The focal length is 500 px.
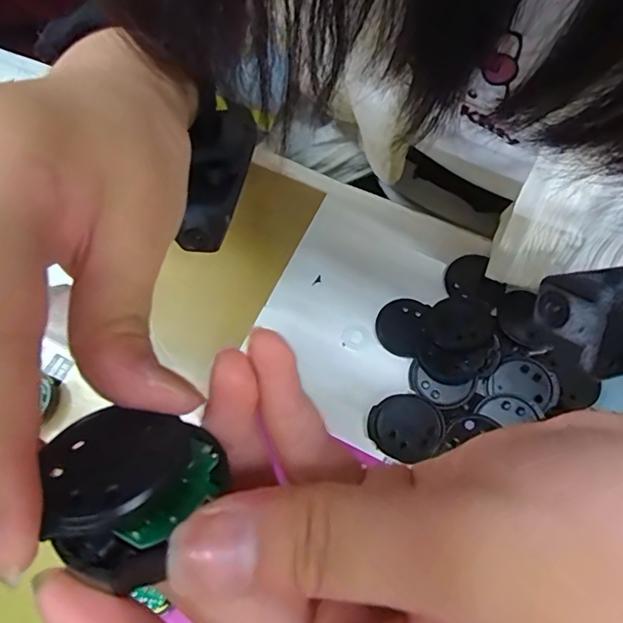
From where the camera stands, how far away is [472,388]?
0.231m

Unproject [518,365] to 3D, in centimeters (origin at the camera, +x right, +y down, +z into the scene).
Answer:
(9.8, 2.6, 23.7)

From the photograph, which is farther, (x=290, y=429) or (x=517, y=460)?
(x=290, y=429)

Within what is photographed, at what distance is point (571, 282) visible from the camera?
0.488 ft

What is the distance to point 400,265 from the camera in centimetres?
26.3

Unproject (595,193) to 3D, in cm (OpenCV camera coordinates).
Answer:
(9.9, -4.1, 17.5)

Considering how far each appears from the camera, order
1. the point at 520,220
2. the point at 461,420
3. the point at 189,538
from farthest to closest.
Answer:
1. the point at 461,420
2. the point at 520,220
3. the point at 189,538

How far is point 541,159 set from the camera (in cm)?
17.9

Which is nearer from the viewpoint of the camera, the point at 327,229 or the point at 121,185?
the point at 121,185

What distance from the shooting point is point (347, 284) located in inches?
10.26

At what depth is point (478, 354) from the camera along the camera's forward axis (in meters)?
0.233

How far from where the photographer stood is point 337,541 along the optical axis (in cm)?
7.9

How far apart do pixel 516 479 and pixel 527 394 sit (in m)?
0.166

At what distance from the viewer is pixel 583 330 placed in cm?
14.6

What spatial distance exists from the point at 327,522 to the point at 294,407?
28mm

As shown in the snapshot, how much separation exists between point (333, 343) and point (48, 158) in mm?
175

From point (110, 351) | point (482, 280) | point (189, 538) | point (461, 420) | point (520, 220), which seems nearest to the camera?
point (189, 538)

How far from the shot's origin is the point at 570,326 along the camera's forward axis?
0.492ft

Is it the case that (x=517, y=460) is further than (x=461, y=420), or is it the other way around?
(x=461, y=420)

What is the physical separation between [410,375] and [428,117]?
0.117m

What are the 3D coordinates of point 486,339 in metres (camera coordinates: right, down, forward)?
(0.082, 0.013, 0.235)

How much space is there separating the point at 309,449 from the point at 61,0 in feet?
1.996

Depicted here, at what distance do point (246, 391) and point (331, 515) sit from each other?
30 millimetres
